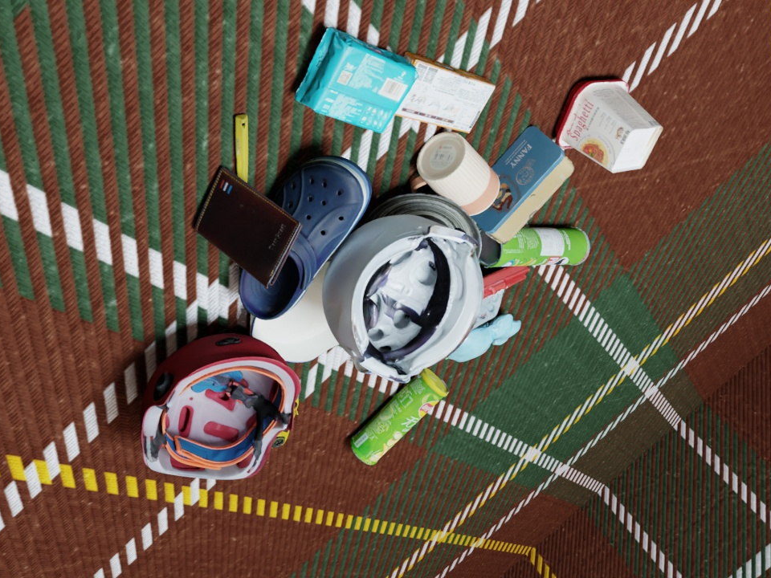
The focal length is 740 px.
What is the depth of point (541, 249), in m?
1.256
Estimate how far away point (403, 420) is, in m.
1.409
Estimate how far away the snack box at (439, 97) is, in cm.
96.3
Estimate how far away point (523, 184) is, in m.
1.104
